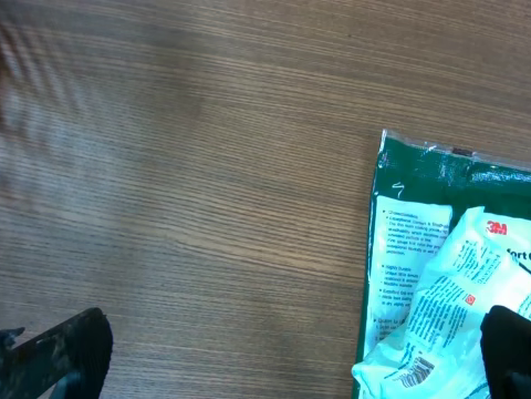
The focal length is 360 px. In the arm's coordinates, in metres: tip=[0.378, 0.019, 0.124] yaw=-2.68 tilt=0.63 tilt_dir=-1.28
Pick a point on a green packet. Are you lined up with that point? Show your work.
Green packet: pixel (436, 178)
Going straight down, the gripper lands at: (268, 288)
Offset right in the image ≈ 0.113 m
Offset up in the image ≈ 0.075 m
Image right, in the arm's axes = (cos(yaw), sin(yaw)) = (cos(-2.68), sin(-2.68)) = (-0.895, -0.445)
Image up, in the arm's axes = (-sin(yaw), cos(yaw)) = (0.445, -0.895)
Move = offset right * image right + offset up * image up = 0.113 * (-0.895, -0.445) + 0.075 * (0.445, -0.895) = (-0.068, -0.117) m
Goal = tip + move = (0.378, 0.019) + (-0.068, -0.117) = (0.310, -0.098) m
Length of the move = sqrt((-0.068)^2 + (-0.117)^2) = 0.135 m
Lined up (within 0.02 m)? 0.135 >= 0.02, so no
